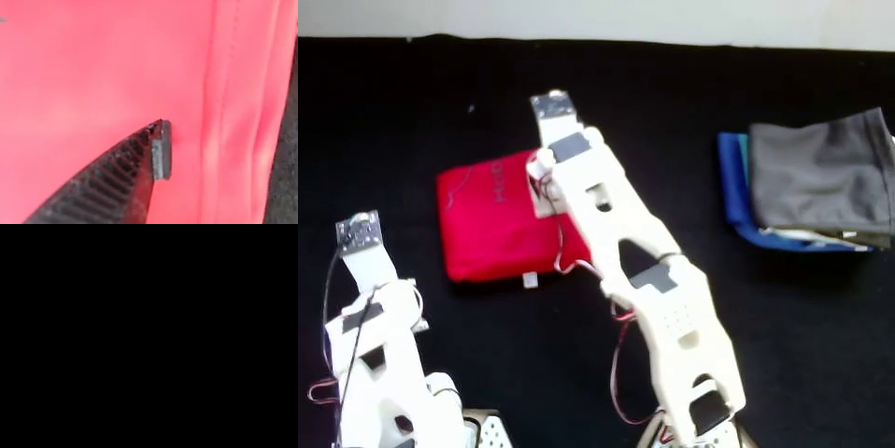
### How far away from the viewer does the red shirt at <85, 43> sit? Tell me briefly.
13.7cm, roughly.

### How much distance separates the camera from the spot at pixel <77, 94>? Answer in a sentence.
It's roughly 14.3cm from the lens.

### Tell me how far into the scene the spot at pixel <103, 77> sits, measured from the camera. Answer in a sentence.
The spot at pixel <103, 77> sits about 14.0cm away.

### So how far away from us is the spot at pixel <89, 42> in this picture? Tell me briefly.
Estimated at 13.6cm.

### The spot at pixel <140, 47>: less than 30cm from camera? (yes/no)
yes

